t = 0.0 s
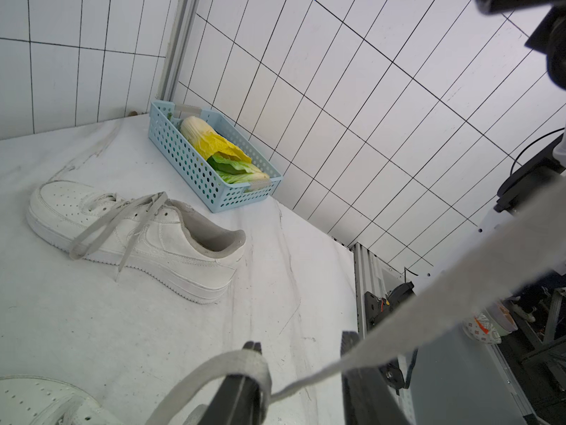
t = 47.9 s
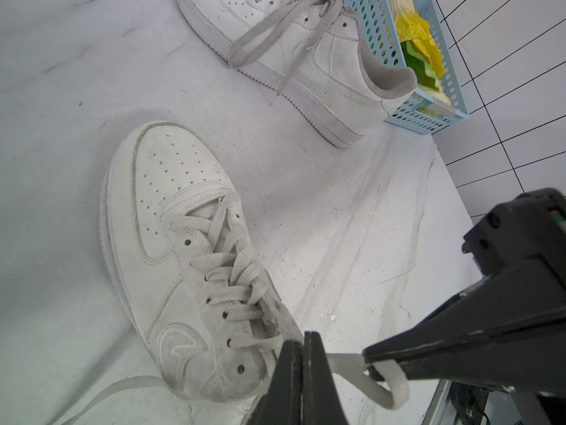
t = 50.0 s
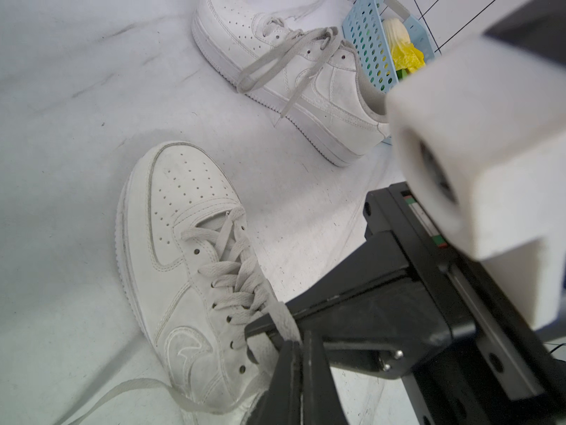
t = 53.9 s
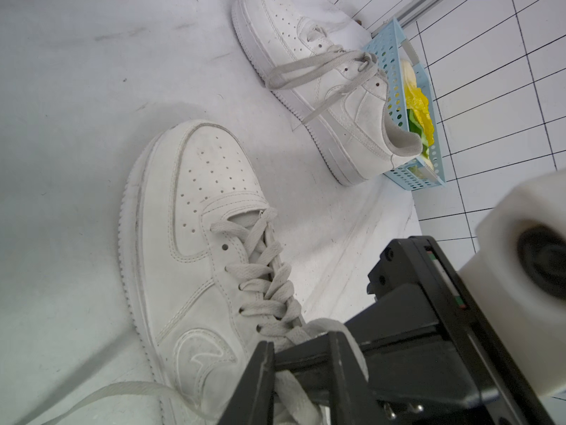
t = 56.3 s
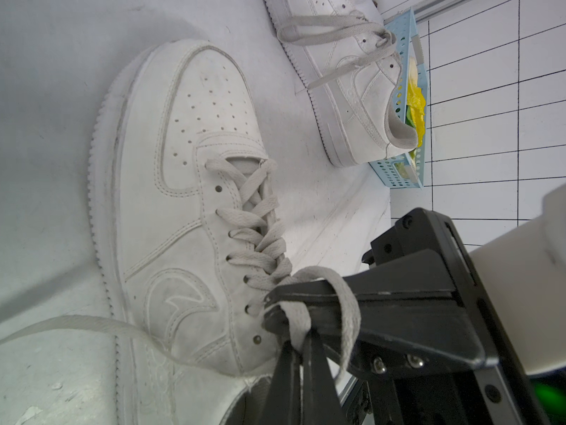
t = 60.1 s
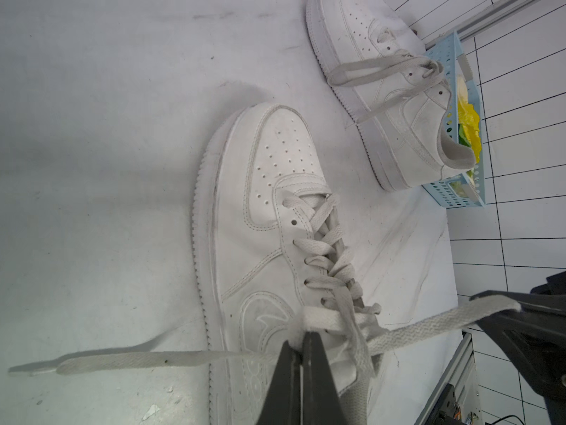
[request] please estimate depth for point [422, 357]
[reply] 427 mm
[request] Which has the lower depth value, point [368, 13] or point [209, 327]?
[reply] Point [209, 327]
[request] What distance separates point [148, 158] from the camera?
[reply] 164 mm
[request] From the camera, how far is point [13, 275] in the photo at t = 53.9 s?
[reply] 134 mm
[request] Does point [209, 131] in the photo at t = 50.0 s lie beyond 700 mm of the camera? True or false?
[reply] False
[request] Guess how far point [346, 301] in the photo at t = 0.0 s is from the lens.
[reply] 549 mm
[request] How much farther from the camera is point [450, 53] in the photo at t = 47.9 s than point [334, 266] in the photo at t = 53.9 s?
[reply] 123 mm
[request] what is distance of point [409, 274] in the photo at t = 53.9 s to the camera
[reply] 121 mm
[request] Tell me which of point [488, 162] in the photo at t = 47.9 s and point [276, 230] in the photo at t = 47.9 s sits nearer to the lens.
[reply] Point [276, 230] in the photo at t = 47.9 s
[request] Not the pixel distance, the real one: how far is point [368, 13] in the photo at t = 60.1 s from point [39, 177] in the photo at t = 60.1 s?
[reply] 324 mm
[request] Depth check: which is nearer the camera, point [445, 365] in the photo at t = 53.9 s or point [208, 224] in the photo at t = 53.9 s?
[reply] Point [445, 365] in the photo at t = 53.9 s
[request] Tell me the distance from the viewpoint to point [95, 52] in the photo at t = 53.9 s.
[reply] 178 mm
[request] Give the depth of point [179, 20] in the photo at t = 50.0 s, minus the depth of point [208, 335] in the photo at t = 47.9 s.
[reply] 158 mm
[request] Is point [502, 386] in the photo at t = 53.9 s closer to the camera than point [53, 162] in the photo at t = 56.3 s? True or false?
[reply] True
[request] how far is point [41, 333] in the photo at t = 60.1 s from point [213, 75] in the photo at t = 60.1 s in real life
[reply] 194 mm
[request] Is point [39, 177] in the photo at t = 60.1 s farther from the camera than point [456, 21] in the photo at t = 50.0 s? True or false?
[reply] False
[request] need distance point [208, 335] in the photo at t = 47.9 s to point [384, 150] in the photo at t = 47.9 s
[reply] 397 mm
